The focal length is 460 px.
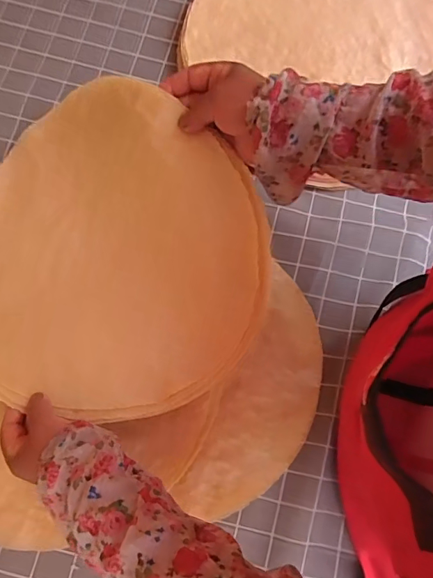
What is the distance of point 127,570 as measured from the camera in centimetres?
30.3

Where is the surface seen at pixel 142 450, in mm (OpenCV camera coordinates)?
(-81, 175, 469)

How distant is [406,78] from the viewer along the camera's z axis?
0.39 meters

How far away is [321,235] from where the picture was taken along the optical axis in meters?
0.58

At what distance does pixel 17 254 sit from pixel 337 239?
1.239 feet

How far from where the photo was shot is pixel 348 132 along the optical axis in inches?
15.69

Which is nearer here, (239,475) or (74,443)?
(74,443)

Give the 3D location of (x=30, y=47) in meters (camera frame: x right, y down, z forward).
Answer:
(-0.257, -0.323, 0.658)

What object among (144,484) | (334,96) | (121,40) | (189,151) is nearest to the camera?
(144,484)

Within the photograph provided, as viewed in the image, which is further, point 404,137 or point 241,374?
point 241,374

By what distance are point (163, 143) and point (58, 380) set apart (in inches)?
10.35

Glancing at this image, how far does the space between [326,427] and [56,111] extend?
0.47 meters

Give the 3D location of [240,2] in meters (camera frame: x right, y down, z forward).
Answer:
(0.030, -0.382, 0.672)

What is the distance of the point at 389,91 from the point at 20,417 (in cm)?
43.1

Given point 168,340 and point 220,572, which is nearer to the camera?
point 220,572

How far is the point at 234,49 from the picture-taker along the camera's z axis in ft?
2.14

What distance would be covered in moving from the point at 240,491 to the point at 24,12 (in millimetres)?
699

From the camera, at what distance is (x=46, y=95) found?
633 millimetres

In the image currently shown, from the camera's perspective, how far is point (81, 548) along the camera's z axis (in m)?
0.34

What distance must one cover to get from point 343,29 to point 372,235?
0.981 feet

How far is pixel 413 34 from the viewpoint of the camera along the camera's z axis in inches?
26.58

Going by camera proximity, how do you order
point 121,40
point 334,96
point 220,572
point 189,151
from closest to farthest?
point 220,572, point 334,96, point 189,151, point 121,40

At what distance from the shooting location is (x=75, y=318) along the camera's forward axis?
0.49 meters
